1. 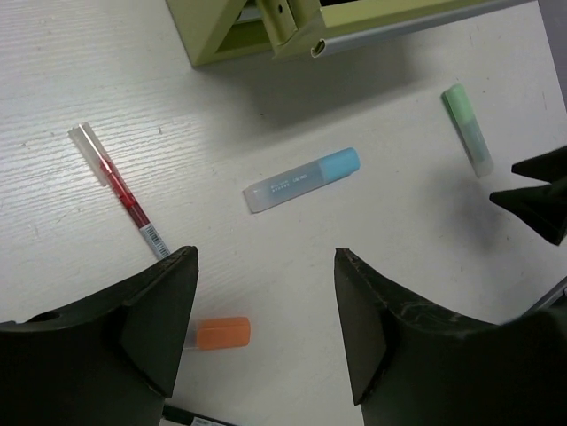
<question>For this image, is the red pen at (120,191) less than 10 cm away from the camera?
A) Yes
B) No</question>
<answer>B)</answer>
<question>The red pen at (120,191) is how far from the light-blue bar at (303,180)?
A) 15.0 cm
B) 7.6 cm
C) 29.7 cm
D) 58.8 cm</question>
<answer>A)</answer>
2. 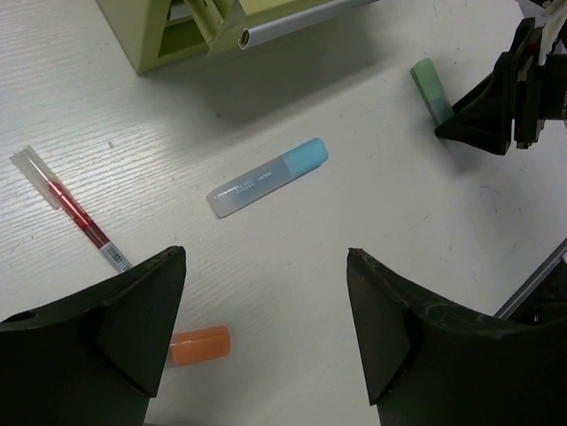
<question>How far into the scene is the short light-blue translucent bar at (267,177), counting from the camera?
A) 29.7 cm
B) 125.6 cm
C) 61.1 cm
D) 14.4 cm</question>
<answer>A)</answer>
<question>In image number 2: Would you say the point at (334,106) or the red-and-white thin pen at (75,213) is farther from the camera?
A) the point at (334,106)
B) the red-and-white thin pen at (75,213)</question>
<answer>A)</answer>
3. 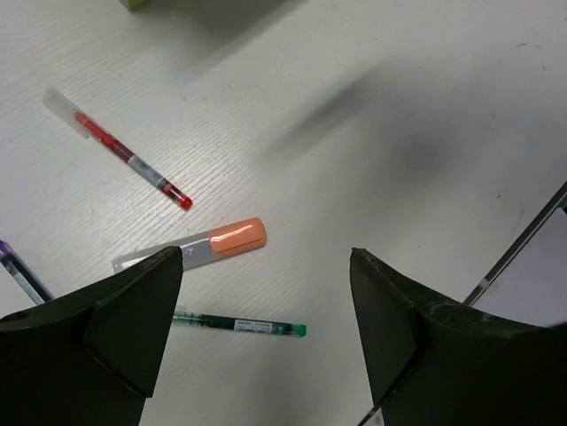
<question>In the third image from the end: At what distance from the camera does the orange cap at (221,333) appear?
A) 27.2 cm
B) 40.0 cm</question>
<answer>A)</answer>
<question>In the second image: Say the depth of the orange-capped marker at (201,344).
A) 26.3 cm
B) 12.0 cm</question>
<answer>A)</answer>
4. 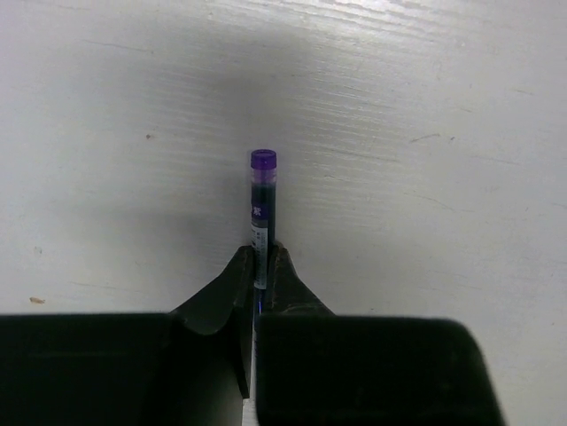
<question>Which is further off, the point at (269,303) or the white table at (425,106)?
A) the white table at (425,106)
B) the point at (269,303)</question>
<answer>A)</answer>
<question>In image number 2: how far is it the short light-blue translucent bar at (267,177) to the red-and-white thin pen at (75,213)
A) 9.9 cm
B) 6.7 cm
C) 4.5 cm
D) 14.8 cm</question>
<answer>D)</answer>
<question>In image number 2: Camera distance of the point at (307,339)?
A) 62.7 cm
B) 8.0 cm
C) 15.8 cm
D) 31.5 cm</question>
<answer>D)</answer>
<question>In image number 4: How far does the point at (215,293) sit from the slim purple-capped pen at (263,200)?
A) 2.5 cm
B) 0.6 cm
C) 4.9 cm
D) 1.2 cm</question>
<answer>C)</answer>
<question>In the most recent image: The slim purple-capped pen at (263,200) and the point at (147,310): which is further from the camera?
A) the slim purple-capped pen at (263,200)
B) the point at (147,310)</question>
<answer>B)</answer>
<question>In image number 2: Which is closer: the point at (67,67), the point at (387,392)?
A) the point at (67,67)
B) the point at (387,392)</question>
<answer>B)</answer>
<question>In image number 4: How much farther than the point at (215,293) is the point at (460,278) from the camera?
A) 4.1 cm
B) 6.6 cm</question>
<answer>B)</answer>
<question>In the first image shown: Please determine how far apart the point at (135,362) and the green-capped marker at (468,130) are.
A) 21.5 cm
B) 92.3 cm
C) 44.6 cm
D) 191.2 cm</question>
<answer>C)</answer>
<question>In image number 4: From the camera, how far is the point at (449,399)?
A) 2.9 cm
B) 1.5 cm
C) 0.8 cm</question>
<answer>A)</answer>
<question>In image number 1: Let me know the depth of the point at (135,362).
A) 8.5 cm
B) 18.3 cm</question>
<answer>A)</answer>
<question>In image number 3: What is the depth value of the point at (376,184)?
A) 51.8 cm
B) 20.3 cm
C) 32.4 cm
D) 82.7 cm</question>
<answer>C)</answer>
